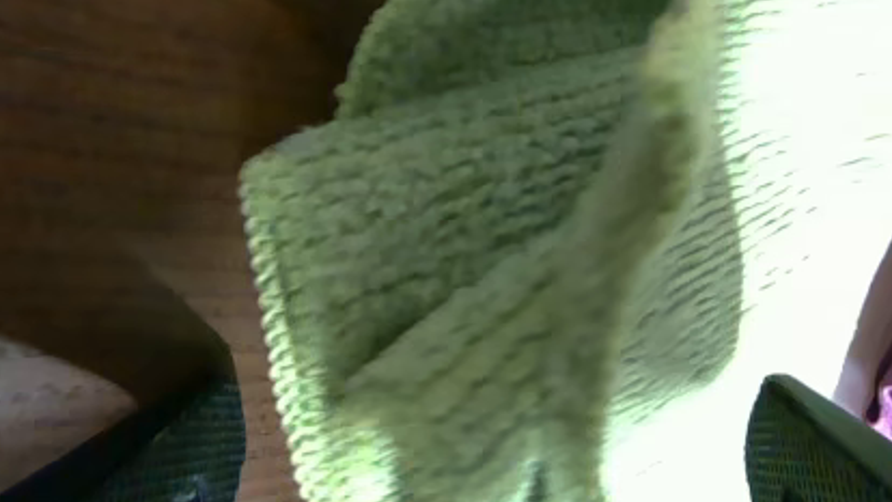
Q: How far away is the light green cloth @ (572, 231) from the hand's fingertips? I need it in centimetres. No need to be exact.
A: I'd put it at 3 cm.
